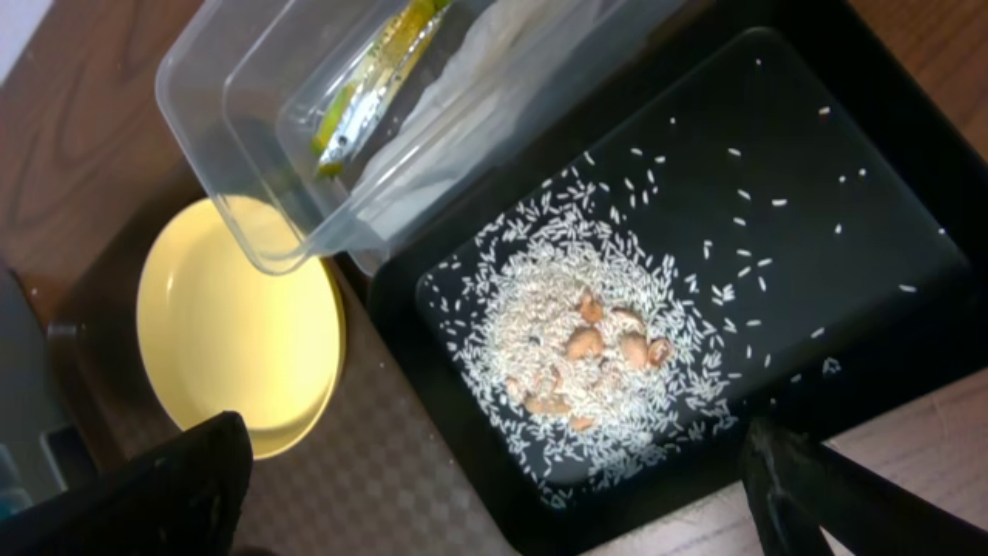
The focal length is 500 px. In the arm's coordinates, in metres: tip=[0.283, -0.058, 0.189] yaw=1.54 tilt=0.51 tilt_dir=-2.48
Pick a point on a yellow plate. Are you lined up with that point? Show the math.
Yellow plate: pixel (238, 326)
Going straight down, the gripper lands at: (609, 325)
Gap right in the image: about -0.268 m
Gap up in the image: about -0.015 m
Image right, in the arm's axes = (cos(yaw), sin(yaw)) = (cos(1.54), sin(1.54)) = (0.031, 1.000)
Image up, in the arm's axes = (-sin(yaw), cos(yaw)) = (-1.000, 0.031)
Move = gap right * image right + gap up * image up = -0.268 * (0.031, 1.000) + (-0.015) * (-1.000, 0.031) = (0.007, -0.268) m
Goal = tip + move = (0.283, -0.058) + (0.007, -0.268) = (0.290, -0.326) m
Distance to move = sqrt(0.007^2 + (-0.268)^2) = 0.268 m
Lined up (within 0.02 m)? 0.268 >= 0.02, so no
